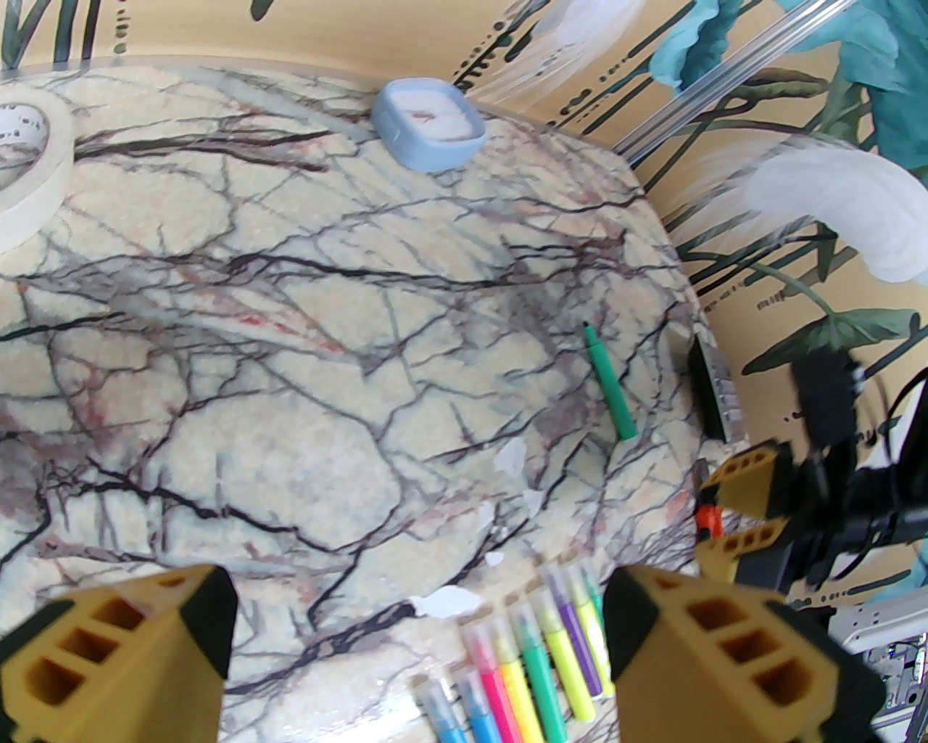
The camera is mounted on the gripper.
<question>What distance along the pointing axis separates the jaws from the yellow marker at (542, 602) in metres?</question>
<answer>Roughly 0.119 metres.</answer>
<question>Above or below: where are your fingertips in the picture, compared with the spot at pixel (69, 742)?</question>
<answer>Above.</answer>
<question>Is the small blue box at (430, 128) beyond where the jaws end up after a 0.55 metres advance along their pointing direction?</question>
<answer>No.</answer>
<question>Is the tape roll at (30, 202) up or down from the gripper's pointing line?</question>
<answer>Up.</answer>
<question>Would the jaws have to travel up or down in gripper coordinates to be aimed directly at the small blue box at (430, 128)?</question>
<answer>Up.</answer>
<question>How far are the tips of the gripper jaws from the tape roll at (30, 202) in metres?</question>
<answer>Roughly 0.261 metres.</answer>
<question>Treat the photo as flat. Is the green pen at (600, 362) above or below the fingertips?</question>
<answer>Above.</answer>
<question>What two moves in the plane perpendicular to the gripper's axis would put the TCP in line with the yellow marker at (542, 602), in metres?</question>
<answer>Right 0.094 metres, down 0.201 metres.</answer>
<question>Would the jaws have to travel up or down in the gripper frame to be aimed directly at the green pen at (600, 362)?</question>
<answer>Down.</answer>
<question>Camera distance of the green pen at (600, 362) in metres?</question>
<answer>Roughly 0.425 metres.</answer>
